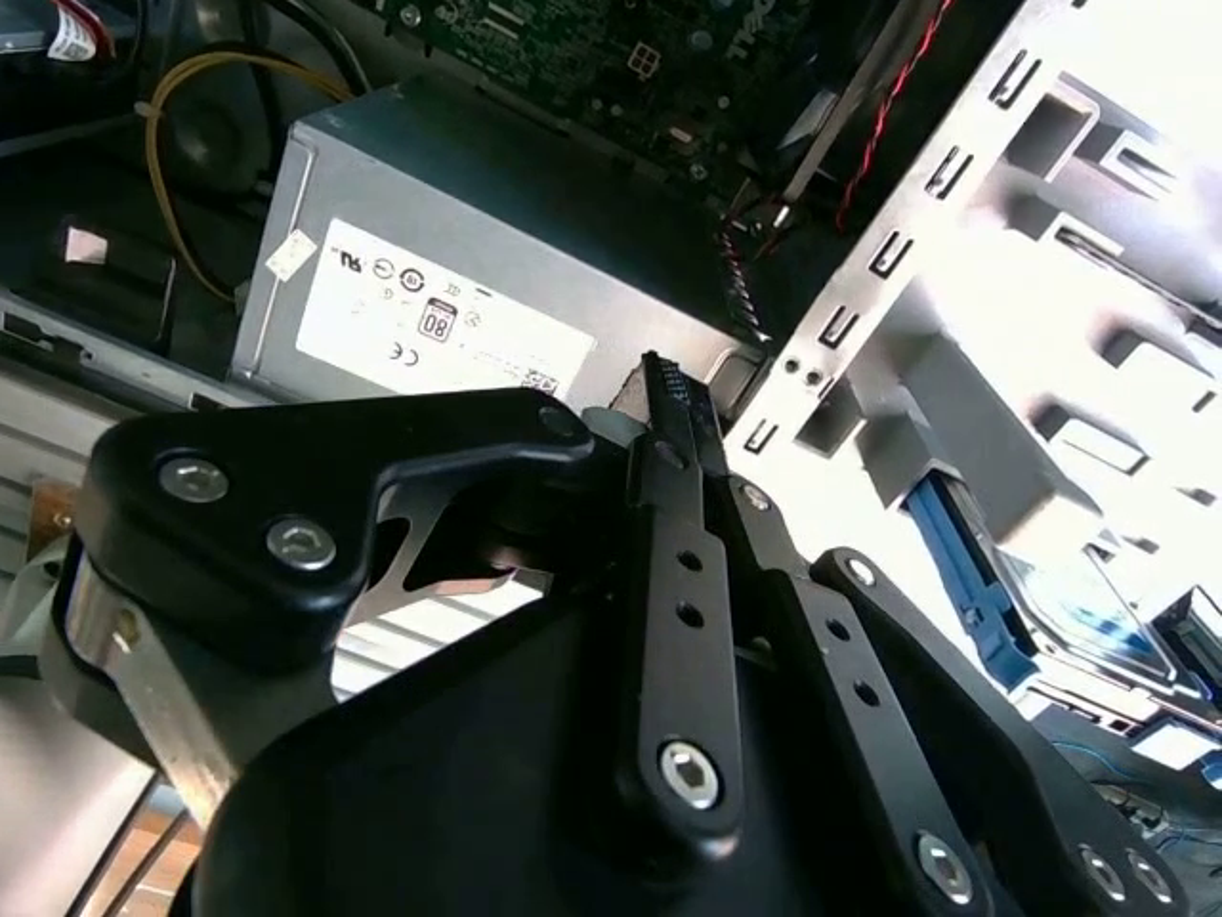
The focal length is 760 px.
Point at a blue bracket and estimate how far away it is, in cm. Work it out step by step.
Position in the image: (978, 593)
Edges: (949, 593), (993, 571)
Size in pixels = √((993 − 949)² + (593 − 571)²) = 49 px
Actual size ≈ 2.0 cm
Depth = focal length × actual size / size in pixels = 760 × 2.0 / 49 = 31.0 cm
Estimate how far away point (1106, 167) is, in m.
0.304
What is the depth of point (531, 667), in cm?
7.7
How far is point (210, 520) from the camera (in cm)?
7.1
